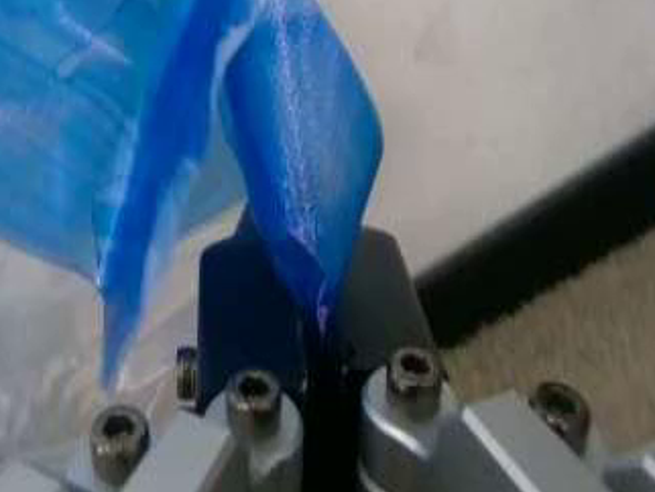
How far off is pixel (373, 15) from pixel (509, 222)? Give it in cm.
The distance is about 13.4 cm.
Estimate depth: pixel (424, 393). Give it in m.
Its depth is about 0.095 m.
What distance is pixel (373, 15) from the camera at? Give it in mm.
I'd estimate 390 mm.
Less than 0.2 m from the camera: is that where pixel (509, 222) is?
nope
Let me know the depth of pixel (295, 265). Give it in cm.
Estimated at 10.9 cm.
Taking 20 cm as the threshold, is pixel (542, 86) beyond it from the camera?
yep
